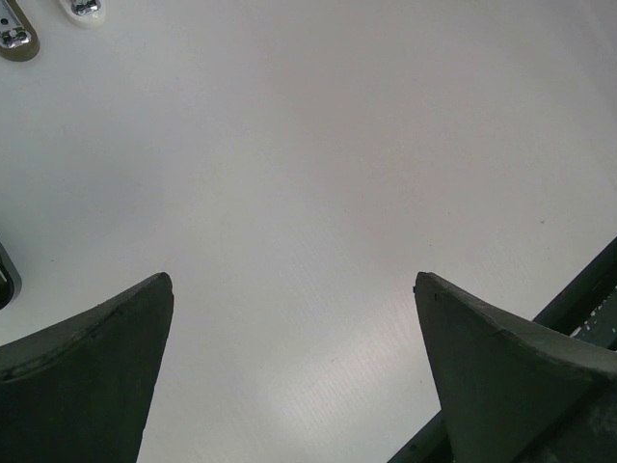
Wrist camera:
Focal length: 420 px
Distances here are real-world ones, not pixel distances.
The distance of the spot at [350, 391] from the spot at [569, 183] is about 32.8 centimetres.
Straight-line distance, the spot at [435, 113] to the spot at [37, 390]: 39.2 centimetres.
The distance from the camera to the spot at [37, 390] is 7.1 centimetres.
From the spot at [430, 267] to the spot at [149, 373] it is 29.2 centimetres.
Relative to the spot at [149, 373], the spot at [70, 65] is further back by 16.1 centimetres.
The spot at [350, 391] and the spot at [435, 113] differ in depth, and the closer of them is the spot at [350, 391].
